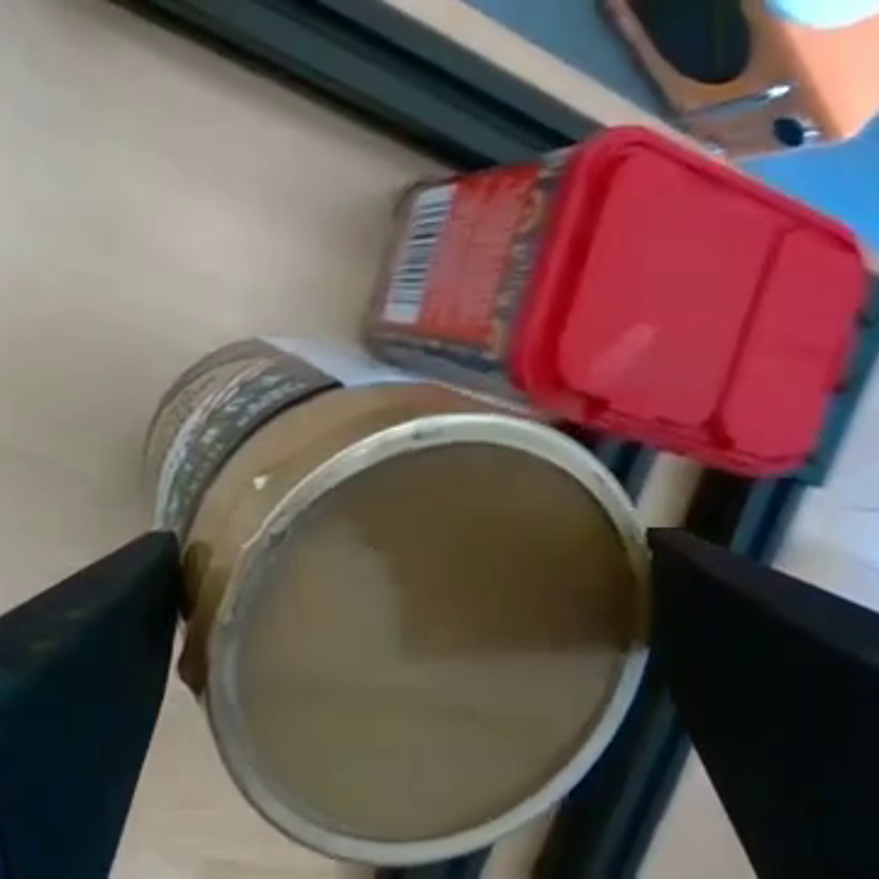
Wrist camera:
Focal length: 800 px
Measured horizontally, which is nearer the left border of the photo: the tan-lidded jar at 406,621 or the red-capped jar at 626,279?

The tan-lidded jar

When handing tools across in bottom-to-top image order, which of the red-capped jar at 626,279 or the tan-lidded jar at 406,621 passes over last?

The red-capped jar

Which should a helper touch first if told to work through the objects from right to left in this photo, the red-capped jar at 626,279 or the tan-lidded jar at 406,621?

The red-capped jar

